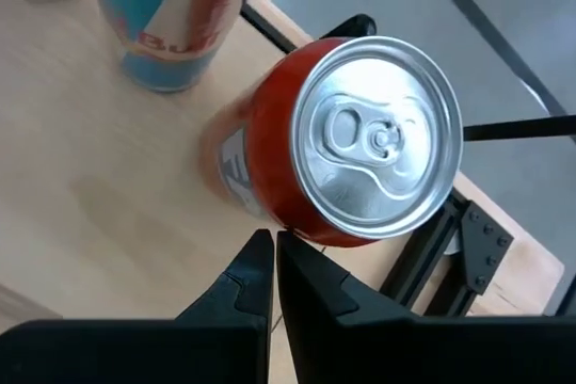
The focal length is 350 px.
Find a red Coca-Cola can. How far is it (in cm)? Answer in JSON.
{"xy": [332, 145], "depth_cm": 9.1}
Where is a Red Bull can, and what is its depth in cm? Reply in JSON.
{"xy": [171, 31], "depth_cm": 10.3}
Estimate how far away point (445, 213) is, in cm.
28.4
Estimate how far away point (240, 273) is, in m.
0.07
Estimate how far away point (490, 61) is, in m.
1.41
